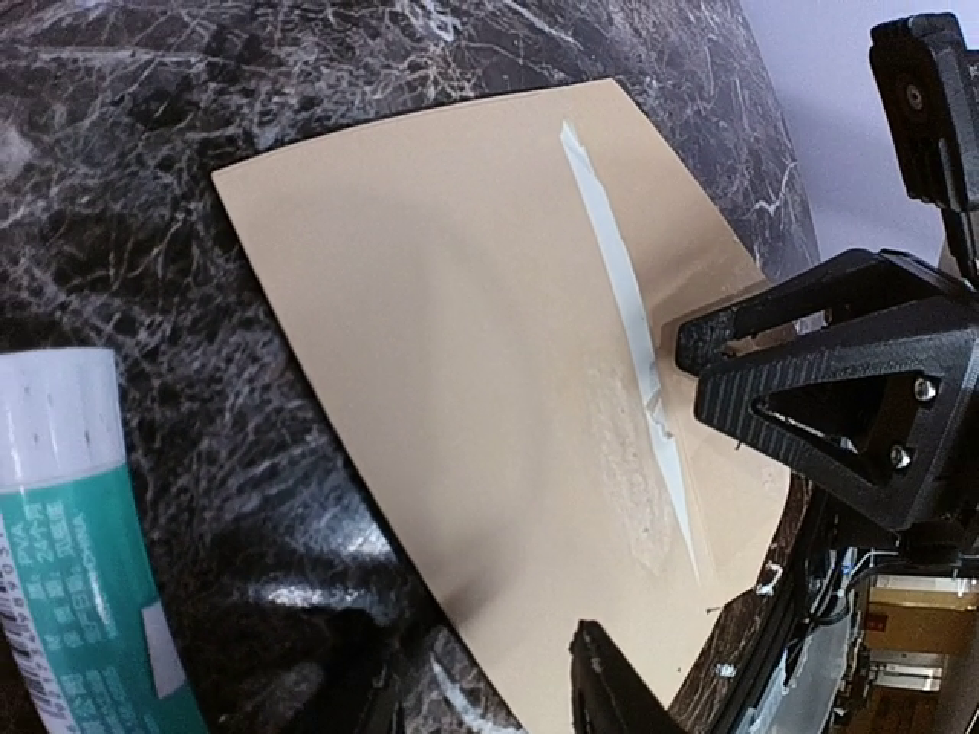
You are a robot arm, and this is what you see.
> Would a depth camera at this viewpoint give the envelope located at (481, 271) a greater depth reading than the teal glue stick located at (83, 620)?
Yes.
> With the camera turned upside down around its lens axis, which side of the teal glue stick located at (83, 620) would the envelope located at (481, 271) be on, right or left?
Left.
> To move the view from the envelope located at (481, 271) over to the teal glue stick located at (83, 620), should the frame pan left or right?
Left.
> A laser rangefinder at the camera fires one pulse that strikes both the teal glue stick located at (83, 620) and the envelope located at (481, 271). Does the reflection off the teal glue stick located at (83, 620) come back later?
No.
